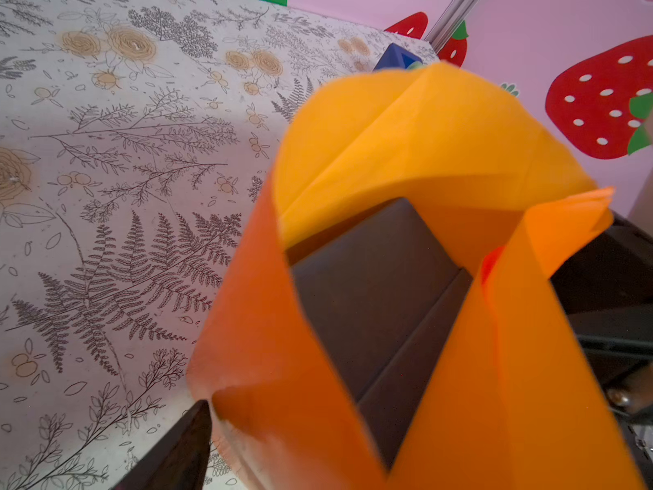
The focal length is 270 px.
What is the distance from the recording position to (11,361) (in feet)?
0.485

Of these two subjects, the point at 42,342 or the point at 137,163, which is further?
the point at 137,163

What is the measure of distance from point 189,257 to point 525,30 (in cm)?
74.3

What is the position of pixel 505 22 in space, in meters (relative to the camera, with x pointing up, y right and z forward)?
(0.428, 0.368, 0.601)

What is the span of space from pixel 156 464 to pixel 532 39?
800mm

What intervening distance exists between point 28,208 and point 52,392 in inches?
4.60

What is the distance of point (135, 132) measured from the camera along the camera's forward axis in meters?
0.237

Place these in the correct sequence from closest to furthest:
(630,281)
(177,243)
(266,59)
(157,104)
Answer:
1. (630,281)
2. (177,243)
3. (157,104)
4. (266,59)

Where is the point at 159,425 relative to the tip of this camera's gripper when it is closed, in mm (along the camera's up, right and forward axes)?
(-54, -104, 76)

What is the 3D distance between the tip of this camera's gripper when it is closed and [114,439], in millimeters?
149

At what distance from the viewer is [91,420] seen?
15.4 cm

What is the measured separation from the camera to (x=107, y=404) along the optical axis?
160mm

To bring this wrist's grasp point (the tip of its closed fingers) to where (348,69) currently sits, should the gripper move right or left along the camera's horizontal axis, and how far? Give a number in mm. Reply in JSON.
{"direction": "right", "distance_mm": 37}

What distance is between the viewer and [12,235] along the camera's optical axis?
170mm

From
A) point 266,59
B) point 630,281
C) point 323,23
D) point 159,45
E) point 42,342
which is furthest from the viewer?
point 323,23

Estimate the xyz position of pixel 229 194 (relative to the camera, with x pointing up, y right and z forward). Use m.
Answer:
(0.044, -0.093, 0.257)

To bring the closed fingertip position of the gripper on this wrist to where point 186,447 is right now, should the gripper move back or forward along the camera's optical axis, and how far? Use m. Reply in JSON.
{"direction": "back", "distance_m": 0.021}

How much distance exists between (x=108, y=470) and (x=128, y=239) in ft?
0.458

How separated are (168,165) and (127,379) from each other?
164 mm

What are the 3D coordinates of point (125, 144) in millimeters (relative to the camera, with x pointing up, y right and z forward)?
(79, -170, 229)

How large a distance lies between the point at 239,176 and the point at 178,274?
10.8cm

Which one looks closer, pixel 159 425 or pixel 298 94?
pixel 159 425

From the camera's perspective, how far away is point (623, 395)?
0.119m

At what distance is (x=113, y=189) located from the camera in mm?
211

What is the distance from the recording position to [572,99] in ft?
1.789

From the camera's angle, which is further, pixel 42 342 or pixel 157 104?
pixel 157 104

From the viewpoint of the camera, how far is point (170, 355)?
0.186m
